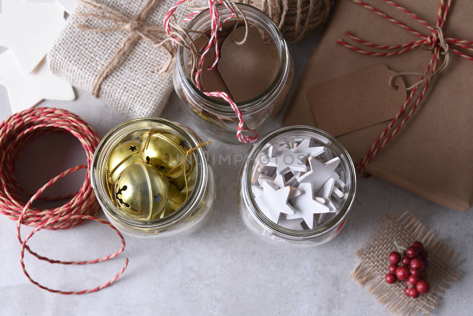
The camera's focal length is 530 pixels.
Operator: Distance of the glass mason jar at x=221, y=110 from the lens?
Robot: About 327 millimeters from the camera.
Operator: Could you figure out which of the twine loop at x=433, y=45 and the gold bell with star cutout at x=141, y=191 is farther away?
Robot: The twine loop is more distant.
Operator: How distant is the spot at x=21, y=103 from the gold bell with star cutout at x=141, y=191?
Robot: roughly 167 millimeters
